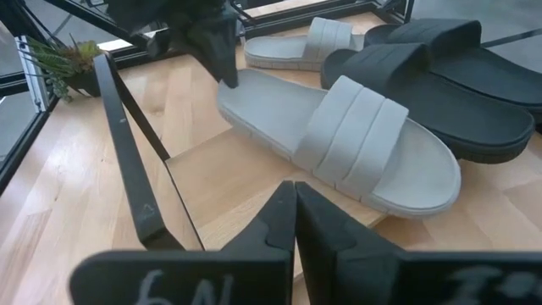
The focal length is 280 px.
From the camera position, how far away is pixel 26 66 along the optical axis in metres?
0.522

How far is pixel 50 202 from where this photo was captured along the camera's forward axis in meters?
0.366

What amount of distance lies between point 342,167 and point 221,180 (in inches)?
5.11

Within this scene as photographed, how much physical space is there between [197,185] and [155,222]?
0.185 m

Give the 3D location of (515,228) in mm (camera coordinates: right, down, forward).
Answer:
(227, 71, 254)

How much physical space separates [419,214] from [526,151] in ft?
0.680

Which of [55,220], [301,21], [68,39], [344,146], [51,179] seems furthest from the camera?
[301,21]

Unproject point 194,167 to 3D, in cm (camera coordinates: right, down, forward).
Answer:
(-8.4, 1.7, 31.1)

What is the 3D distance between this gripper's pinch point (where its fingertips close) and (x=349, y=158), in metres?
0.124

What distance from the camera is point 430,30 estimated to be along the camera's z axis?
318 millimetres

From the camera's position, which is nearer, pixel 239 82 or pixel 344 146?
pixel 344 146

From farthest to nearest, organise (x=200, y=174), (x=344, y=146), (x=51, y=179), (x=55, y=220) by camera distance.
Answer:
1. (x=51, y=179)
2. (x=55, y=220)
3. (x=200, y=174)
4. (x=344, y=146)

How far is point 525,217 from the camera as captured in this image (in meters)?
0.260

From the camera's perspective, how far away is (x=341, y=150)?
0.737 feet

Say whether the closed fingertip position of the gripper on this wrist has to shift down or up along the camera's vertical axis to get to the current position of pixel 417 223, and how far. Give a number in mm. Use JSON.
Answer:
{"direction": "down", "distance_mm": 52}

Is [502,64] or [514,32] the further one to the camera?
[514,32]

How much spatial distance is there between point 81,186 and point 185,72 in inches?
11.45

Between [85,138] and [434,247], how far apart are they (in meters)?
0.509

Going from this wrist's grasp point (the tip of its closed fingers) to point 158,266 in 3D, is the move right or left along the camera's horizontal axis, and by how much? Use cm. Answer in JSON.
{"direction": "left", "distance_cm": 2.4}

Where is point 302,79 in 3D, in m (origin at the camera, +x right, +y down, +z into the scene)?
(0.057, -0.125, 0.478)

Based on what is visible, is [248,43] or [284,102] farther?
[248,43]

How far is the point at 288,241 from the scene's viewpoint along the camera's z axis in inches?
2.47

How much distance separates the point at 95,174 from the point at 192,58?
1.057ft

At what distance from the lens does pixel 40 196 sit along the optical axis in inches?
14.76

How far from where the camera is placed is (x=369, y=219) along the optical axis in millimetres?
229

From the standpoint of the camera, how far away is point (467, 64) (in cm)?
31.9

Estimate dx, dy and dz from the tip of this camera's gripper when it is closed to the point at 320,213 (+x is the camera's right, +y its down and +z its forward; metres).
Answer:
(0.004, -0.001, -0.031)
